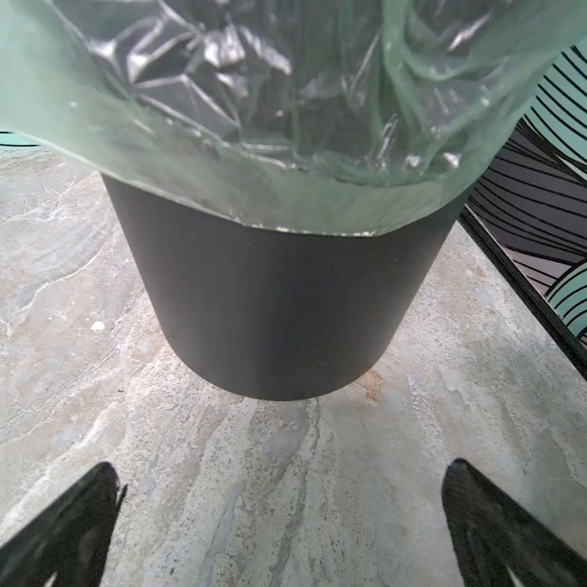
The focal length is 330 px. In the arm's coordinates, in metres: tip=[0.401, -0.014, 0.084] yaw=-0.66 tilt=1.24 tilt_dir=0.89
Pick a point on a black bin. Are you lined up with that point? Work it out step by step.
Black bin: pixel (267, 304)
Where the gripper would land if lowered vertically: (263, 538)
Error right in the picture ≈ -0.004 m
Error up in the picture ≈ 0.062 m
Picture right, in the arm's axes = (cos(yaw), sin(yaw)) = (cos(-0.66), sin(-0.66)) = (0.790, -0.613)
Picture up, in the arm's axes = (-sin(yaw), cos(yaw)) = (0.613, 0.790)
Move = error right · picture right + error up · picture up = -0.004 · (0.790, -0.613) + 0.062 · (0.613, 0.790) = (0.035, 0.051) m
Goal = tip + move = (0.401, -0.014) + (0.035, 0.051) = (0.436, 0.037) m
Distance to move = √(0.035² + 0.051²) = 0.062 m
Lined up (within 0.02 m)? 0.062 ≥ 0.02, so no
